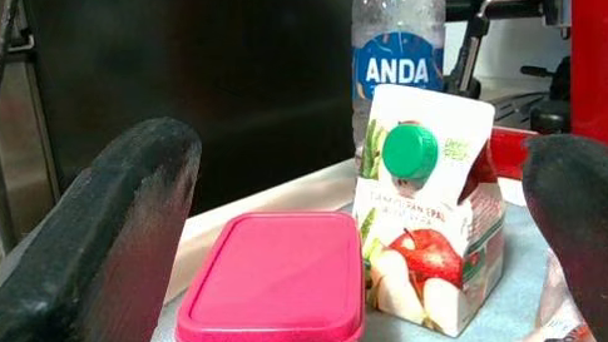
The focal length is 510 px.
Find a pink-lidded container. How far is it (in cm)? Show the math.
Location: (273, 288)
Edges: (178, 309), (364, 309)
Size in pixels = 364 − 178 = 186 px
Physical size ≈ 6.7 cm
Distance from the camera = focal length × physical size / size in pixels = 510 × 6.7 / 186 = 18.4 cm
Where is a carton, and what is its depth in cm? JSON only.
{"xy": [423, 226], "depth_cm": 25.7}
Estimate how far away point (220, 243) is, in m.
0.229
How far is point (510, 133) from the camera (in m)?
0.454
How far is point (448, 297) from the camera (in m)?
0.243
